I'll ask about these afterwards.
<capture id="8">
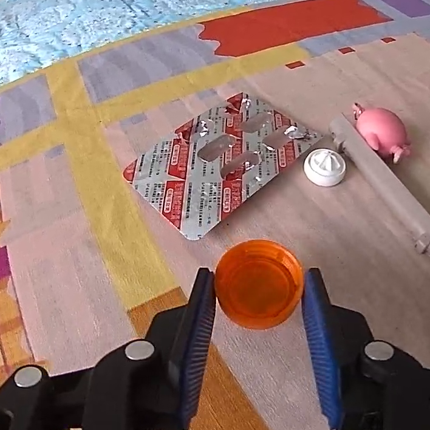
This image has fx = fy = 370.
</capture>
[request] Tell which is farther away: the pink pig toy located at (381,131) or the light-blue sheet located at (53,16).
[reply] the light-blue sheet
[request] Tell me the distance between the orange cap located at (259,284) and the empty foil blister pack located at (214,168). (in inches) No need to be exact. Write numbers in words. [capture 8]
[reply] three inches
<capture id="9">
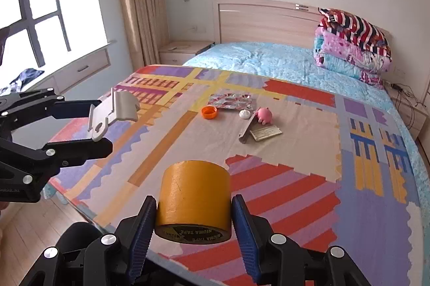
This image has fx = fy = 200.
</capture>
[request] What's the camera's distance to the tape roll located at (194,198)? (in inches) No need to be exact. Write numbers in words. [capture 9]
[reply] four inches
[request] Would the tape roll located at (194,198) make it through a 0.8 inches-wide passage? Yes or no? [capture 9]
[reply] no
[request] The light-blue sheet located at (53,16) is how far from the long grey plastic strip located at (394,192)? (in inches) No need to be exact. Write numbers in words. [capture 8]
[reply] forty-nine inches
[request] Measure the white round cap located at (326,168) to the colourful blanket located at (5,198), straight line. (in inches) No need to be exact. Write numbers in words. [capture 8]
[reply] seven inches
